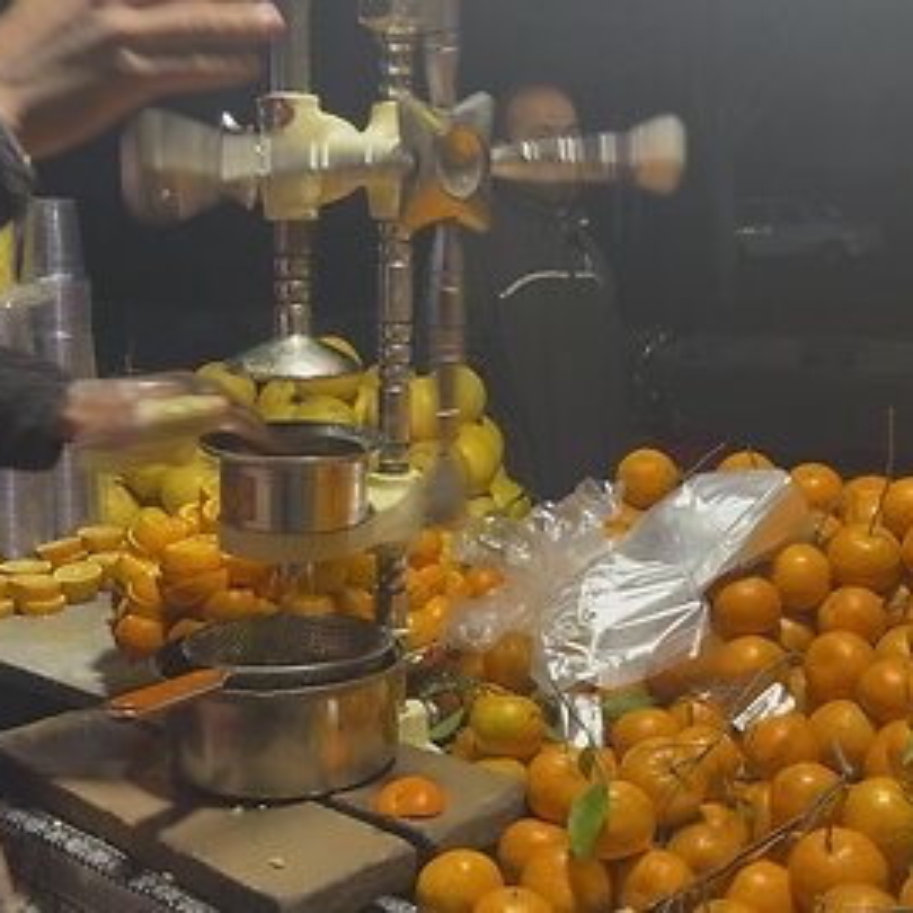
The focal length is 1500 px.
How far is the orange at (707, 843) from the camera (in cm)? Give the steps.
Edge pixels: (686, 862), (737, 812)
Physical span ≈ 5.3 cm
Apparent span = √((737 − 686)² + (862 − 812)²) = 71 px
Depth = focal length × physical span ÷ apparent span = 1500 × 5.3 ÷ 71 = 112.0 cm
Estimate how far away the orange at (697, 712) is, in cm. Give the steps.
Edge pixels: (672, 713), (726, 715)
Physical span ≈ 4.5 cm
Apparent span = √((726 − 672)² + (715 − 713)²) = 54 px
Depth = focal length × physical span ÷ apparent span = 1500 × 4.5 ÷ 54 = 125.0 cm
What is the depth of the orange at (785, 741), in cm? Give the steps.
Edge pixels: (743, 755), (813, 733)
Physical span ≈ 5.7 cm
Apparent span = √((813 − 743)² + (755 − 733)²) = 73 px
Depth = focal length × physical span ÷ apparent span = 1500 × 5.7 ÷ 73 = 117.1 cm
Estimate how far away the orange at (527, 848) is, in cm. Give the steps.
Edge pixels: (499, 862), (564, 829)
Physical span ≈ 5.5 cm
Apparent span = √((564 − 499)² + (862 − 829)²) = 73 px
Depth = focal length × physical span ÷ apparent span = 1500 × 5.5 ÷ 73 = 113.0 cm
